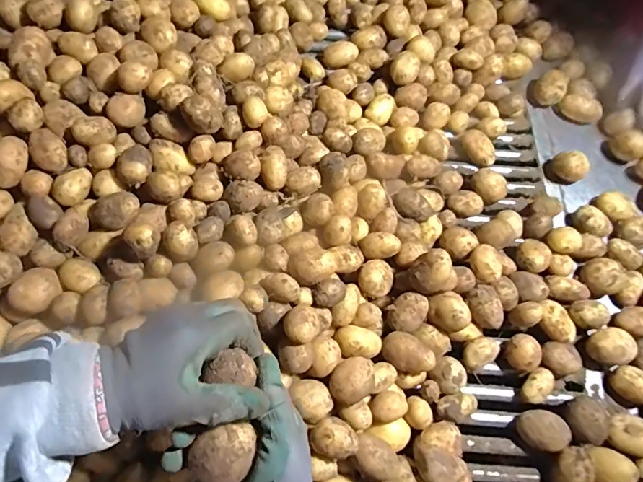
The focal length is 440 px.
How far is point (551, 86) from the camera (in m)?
0.707
